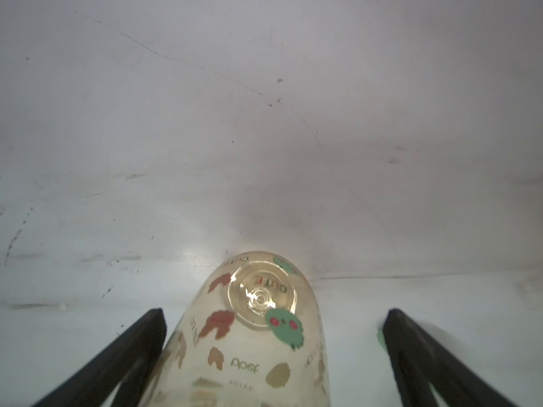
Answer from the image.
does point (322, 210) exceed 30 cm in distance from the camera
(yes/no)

No.

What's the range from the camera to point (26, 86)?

Around 14.3 cm.

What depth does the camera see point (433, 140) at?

Estimated at 13.0 cm.

